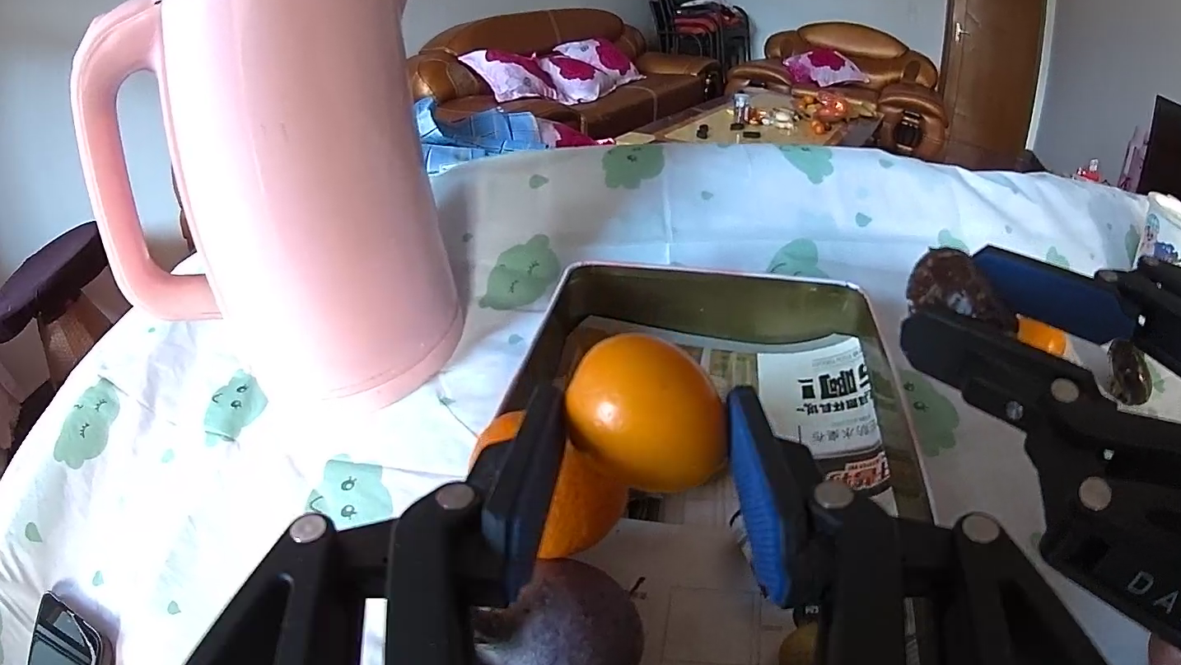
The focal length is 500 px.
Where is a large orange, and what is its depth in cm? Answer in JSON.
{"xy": [642, 406], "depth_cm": 10.4}
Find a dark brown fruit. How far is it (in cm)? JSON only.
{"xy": [569, 644], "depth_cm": 9.5}
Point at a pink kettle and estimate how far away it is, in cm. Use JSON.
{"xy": [272, 41], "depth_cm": 13.9}
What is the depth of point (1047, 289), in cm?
11.3
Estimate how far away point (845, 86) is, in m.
3.022
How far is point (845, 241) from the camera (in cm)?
33.8
